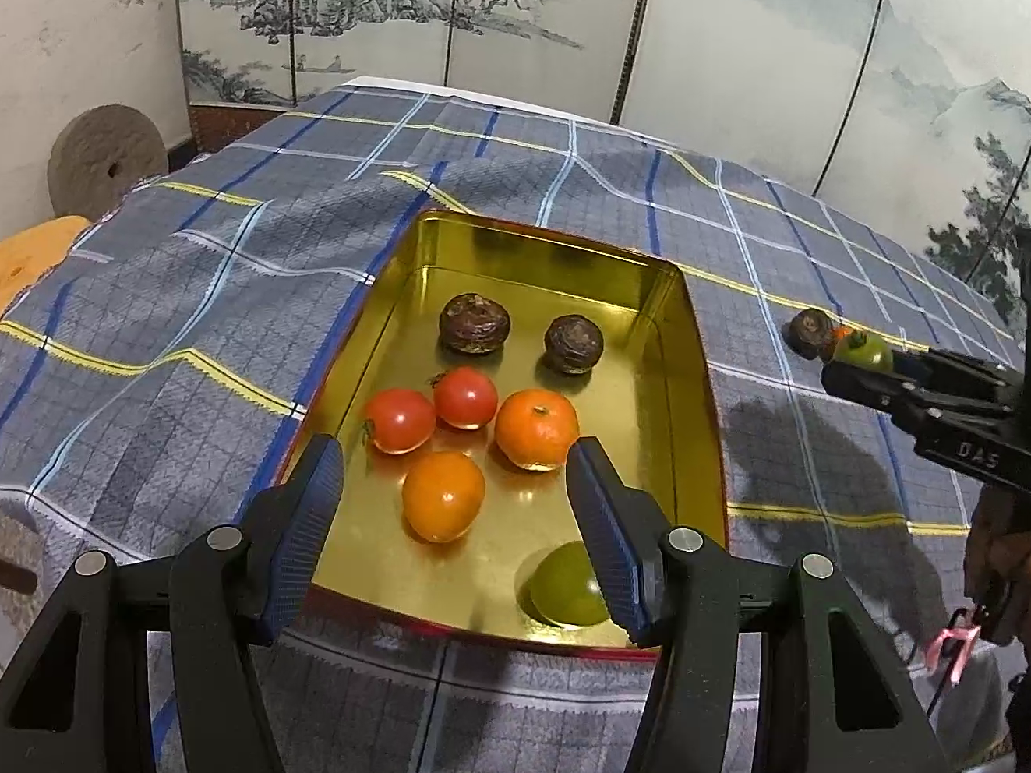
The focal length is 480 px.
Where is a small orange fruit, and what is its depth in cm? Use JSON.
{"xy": [538, 426], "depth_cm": 21.0}
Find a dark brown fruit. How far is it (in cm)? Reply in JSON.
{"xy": [474, 324], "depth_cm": 26.7}
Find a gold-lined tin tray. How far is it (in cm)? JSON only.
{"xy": [647, 402], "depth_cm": 26.5}
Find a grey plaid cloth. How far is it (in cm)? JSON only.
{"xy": [145, 388], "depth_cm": 20.4}
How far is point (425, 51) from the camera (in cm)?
113.0
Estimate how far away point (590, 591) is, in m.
0.153
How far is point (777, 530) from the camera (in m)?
0.199
